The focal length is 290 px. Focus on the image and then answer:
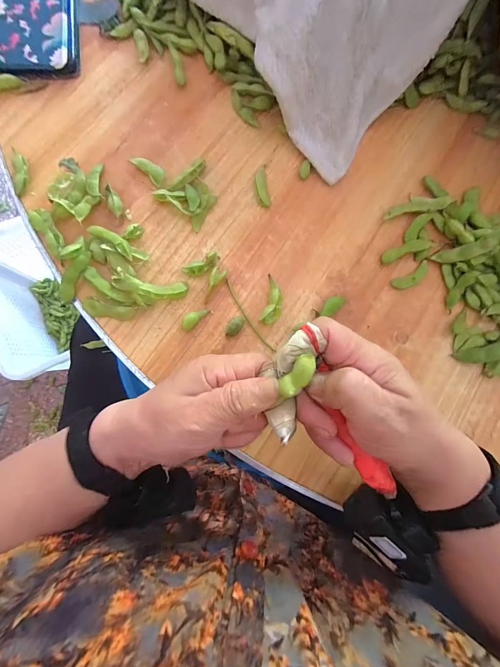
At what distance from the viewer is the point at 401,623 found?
0.195 metres

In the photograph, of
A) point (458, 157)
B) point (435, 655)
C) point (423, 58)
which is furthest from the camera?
point (458, 157)

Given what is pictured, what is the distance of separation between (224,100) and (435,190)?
24.1 centimetres

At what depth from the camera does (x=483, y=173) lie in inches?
12.56

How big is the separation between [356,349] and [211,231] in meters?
0.184

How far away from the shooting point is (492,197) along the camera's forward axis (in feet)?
1.038

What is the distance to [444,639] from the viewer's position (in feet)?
0.601

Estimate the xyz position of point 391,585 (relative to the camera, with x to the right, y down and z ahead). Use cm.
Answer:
(10.6, 18.8, 21.7)

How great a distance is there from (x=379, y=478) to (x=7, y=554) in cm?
24.6

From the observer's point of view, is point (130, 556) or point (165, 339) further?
point (165, 339)

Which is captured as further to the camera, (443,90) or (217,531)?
(443,90)

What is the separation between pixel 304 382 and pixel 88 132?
0.321 m

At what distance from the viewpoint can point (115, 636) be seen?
149mm

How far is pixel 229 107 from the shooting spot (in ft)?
0.992

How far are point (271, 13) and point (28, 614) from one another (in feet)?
1.454

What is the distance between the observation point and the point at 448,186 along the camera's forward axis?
0.312 m

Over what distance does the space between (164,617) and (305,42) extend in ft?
1.381

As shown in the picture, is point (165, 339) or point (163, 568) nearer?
point (163, 568)

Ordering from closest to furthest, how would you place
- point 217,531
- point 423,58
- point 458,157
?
point 217,531 → point 423,58 → point 458,157

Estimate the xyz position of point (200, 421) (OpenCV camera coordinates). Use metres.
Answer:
(-0.029, 0.051, 0.166)

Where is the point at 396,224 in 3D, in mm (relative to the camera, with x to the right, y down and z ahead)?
(152, -113, 300)

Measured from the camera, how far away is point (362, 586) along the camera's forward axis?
0.719 ft

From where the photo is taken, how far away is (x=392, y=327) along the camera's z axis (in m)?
0.286
